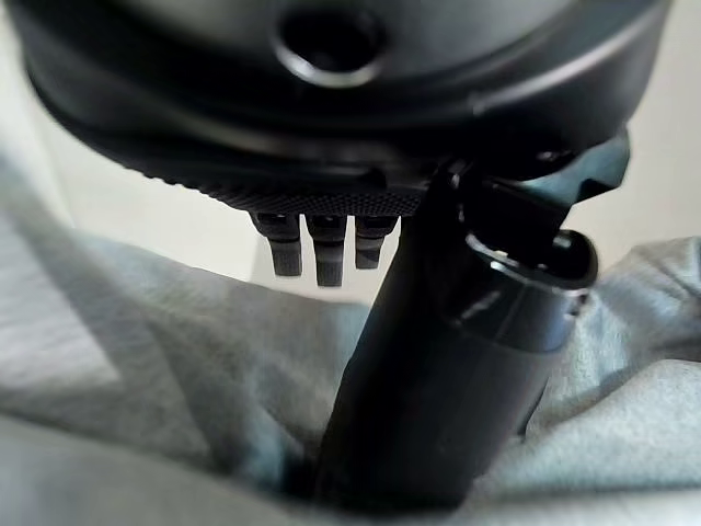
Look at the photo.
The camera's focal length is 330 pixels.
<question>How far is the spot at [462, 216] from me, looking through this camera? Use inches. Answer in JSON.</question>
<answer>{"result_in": 2.4}</answer>
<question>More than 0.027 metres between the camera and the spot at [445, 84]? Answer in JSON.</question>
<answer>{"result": true}</answer>
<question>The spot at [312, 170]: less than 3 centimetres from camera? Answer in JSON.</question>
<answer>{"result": false}</answer>
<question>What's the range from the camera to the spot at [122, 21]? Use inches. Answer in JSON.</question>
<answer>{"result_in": 1.8}</answer>
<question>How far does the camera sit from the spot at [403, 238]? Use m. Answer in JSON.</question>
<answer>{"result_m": 0.071}</answer>
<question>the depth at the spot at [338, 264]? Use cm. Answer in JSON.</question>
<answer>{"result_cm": 12.9}</answer>
